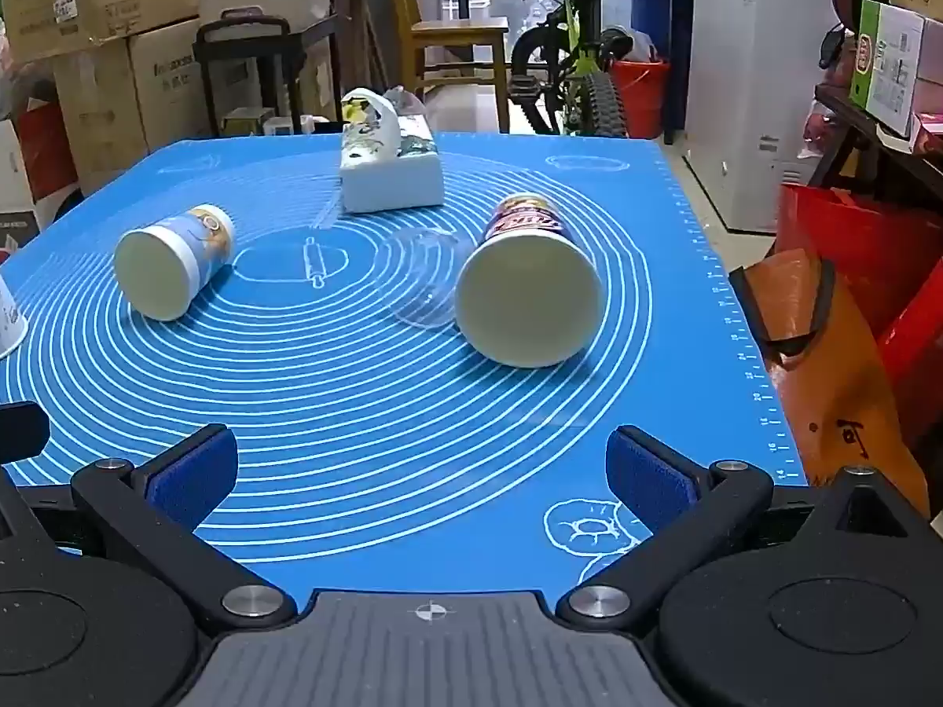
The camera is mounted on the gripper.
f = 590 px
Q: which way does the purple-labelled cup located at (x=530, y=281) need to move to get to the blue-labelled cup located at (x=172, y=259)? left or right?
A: Left.
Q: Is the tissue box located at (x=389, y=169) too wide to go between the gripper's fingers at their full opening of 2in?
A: Yep.
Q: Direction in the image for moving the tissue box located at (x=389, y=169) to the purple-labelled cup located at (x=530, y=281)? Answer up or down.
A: Down.
